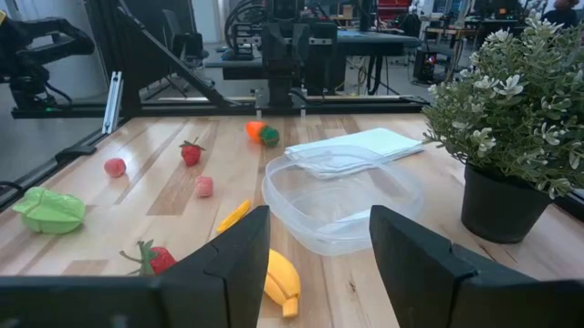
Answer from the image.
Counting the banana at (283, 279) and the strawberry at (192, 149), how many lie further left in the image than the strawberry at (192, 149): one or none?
none
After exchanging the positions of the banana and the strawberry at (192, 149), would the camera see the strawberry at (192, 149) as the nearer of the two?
yes
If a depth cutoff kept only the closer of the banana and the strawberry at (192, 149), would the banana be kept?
yes
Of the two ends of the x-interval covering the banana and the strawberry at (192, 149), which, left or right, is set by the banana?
right
